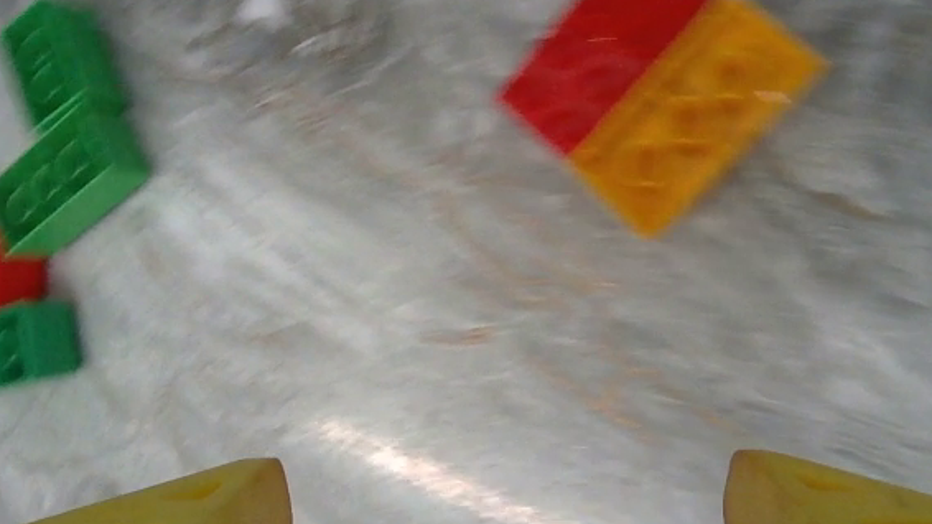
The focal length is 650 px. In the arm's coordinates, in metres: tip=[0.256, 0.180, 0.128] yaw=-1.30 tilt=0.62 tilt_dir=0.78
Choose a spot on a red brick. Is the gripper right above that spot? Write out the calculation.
Red brick: at (606, 45)
Where the gripper would land: (626, 385)
Gap right in the picture ≈ 0.002 m
Gap up in the picture ≈ 0.099 m
Picture right, in the arm's axes = (cos(yaw), sin(yaw)) = (cos(-1.30), sin(-1.30)) = (0.267, -0.964)
Picture up, in the arm's axes = (-sin(yaw), cos(yaw)) = (0.964, 0.267)
Move = gap right * picture right + gap up * picture up = 0.002 * (0.267, -0.964) + 0.099 * (0.964, 0.267) = (0.096, 0.025) m
New position = tip + move = (0.256, 0.180) + (0.096, 0.025) = (0.352, 0.205) m
Length of the move = sqrt(0.096^2 + 0.025^2) = 0.099 m
Lined up (within 0.02 m)? 0.099 >= 0.02, so no
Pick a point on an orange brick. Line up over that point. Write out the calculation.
Orange brick: at (697, 135)
Where the gripper would land: (626, 385)
Gap right in the picture ≈ 0.026 m
Gap up in the picture ≈ 0.071 m
Picture right, in the arm's axes = (cos(yaw), sin(yaw)) = (cos(-1.30), sin(-1.30)) = (0.267, -0.964)
Picture up, in the arm's axes = (-sin(yaw), cos(yaw)) = (0.964, 0.267)
Move = gap right * picture right + gap up * picture up = 0.026 * (0.267, -0.964) + 0.071 * (0.964, 0.267) = (0.075, -0.006) m
New position = tip + move = (0.256, 0.180) + (0.075, -0.006) = (0.331, 0.174) m
Length of the move = sqrt(0.075^2 + (-0.006)^2) = 0.075 m
Lined up before moving (within 0.02 m)? 0.075 >= 0.02, so no
